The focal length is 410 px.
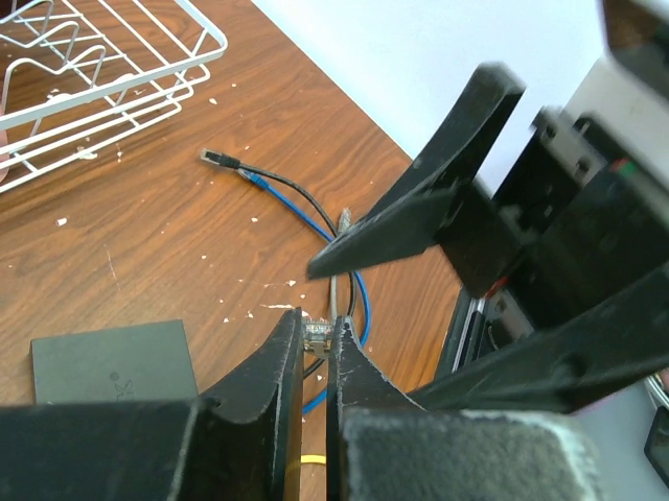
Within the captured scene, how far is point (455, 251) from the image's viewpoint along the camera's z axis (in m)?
0.213

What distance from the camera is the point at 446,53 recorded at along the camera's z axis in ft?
2.219

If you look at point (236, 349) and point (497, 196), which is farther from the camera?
point (236, 349)

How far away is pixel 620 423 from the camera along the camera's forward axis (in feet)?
2.245

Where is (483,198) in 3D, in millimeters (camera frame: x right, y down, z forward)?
(66, -26, 190)

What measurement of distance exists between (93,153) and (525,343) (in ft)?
1.333

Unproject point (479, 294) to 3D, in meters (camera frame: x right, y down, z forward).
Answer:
(0.068, 0.020, 0.200)

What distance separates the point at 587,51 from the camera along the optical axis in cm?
59.6

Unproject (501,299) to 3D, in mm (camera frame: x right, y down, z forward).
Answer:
(77, 22, 196)

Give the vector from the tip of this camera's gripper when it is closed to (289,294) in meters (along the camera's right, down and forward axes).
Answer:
(-0.047, 0.019, 0.286)

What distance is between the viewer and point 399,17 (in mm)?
676

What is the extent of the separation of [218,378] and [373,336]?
19.0 centimetres

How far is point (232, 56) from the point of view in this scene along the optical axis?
58.7 centimetres

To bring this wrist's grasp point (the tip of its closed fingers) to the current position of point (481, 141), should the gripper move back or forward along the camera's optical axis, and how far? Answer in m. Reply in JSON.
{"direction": "forward", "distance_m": 0.018}

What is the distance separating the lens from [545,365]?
0.133 metres

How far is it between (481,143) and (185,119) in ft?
1.324

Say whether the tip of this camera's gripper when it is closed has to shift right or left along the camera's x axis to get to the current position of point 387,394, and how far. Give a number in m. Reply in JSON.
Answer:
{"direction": "right", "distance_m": 0.017}

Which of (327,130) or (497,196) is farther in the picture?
(327,130)

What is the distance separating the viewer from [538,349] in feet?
0.444

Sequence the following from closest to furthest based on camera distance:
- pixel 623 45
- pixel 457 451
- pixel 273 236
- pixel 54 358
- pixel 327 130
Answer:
pixel 457 451 < pixel 623 45 < pixel 54 358 < pixel 273 236 < pixel 327 130

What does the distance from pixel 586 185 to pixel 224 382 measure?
5.32 inches

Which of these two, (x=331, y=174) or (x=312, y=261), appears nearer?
(x=312, y=261)

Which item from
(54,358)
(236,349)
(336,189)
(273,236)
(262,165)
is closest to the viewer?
(54,358)

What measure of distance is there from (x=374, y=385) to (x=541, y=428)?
0.051 meters

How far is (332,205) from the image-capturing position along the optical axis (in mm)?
549

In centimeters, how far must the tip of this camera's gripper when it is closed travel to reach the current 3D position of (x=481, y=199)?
9.9

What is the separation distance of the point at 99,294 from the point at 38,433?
0.342 metres
